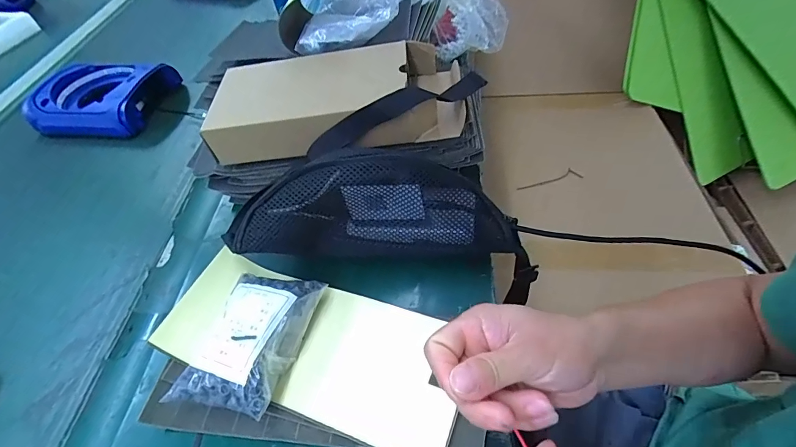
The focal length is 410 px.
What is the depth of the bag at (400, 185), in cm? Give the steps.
Opposite edges: (223, 234), (519, 236)
Physical size ≈ 31.1 cm
Size in the image = √((519 − 223)² + (236 − 234)²) = 296 px
Depth = focal length × physical size ÷ size in the image = 410 × 31.1 ÷ 296 = 43.1 cm
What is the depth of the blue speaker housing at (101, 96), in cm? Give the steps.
Opposite edges: (23, 102), (161, 101)
Physical size ≈ 24.9 cm
Size in the image = √((161 − 23)² + (102 − 101)²) = 138 px
Depth = focal length × physical size ÷ size in the image = 410 × 24.9 ÷ 138 = 74.0 cm
